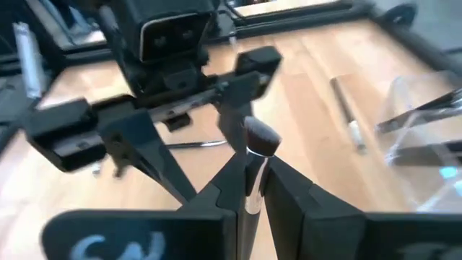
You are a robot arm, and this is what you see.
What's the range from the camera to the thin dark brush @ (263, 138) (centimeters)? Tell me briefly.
From the lens, the thin dark brush @ (263, 138) is about 9 cm away.
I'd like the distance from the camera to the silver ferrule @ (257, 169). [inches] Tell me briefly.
The silver ferrule @ (257, 169) lies at roughly 4 in from the camera.
